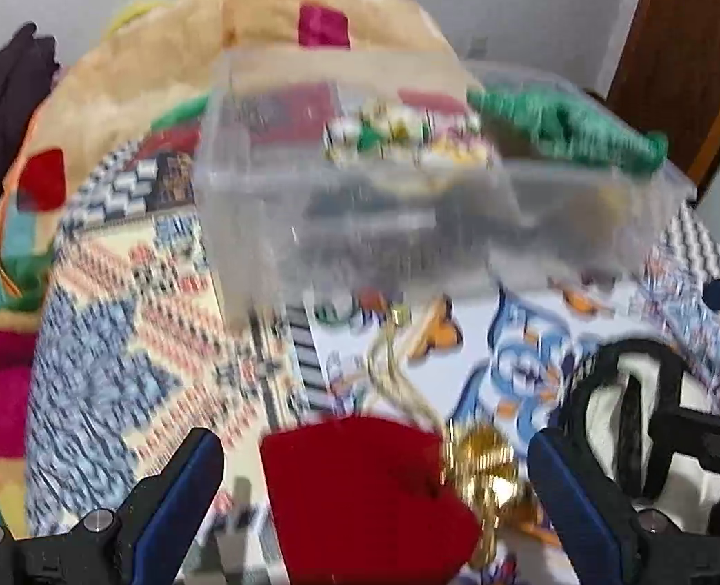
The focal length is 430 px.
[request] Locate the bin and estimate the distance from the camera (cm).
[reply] <432, 217>, 16 centimetres
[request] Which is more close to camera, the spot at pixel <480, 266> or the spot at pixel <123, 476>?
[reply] spot at pixel <123, 476>
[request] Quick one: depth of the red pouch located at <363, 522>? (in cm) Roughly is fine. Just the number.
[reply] 11
